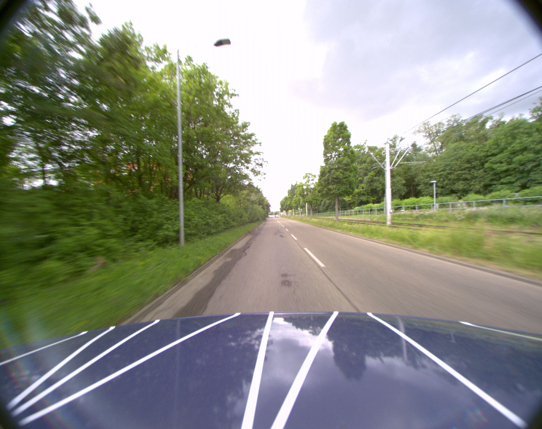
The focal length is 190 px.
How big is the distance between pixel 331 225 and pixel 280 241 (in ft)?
27.3

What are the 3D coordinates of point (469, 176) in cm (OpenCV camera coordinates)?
(3734, -753, 3598)

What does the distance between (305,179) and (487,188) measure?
34.8 metres

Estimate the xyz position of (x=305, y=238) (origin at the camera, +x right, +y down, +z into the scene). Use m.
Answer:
(2.27, 1.47, 12.76)

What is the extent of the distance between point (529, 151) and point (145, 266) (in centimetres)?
5160

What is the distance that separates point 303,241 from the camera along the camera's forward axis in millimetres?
11513

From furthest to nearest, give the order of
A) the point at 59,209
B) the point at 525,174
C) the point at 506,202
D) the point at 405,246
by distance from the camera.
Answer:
the point at 525,174
the point at 506,202
the point at 405,246
the point at 59,209

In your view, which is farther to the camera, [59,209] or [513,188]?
[513,188]

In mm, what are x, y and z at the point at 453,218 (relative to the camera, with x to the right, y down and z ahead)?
(15793, 138, 16556)

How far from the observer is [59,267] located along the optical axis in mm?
3888

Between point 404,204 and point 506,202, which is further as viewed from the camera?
point 404,204

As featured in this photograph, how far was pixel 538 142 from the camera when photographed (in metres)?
29.8

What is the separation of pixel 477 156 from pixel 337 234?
41172mm

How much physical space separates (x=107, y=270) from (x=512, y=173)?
52.0 meters

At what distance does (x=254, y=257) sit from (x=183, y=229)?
4038 mm

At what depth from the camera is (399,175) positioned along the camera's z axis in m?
47.4

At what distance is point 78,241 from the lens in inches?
187

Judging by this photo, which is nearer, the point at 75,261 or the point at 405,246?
the point at 75,261

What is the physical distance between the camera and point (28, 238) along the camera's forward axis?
357 cm

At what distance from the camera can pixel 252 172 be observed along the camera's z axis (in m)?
21.3

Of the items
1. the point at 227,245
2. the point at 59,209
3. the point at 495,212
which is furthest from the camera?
the point at 495,212

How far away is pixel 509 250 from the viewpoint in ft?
15.8

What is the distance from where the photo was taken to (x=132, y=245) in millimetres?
7028
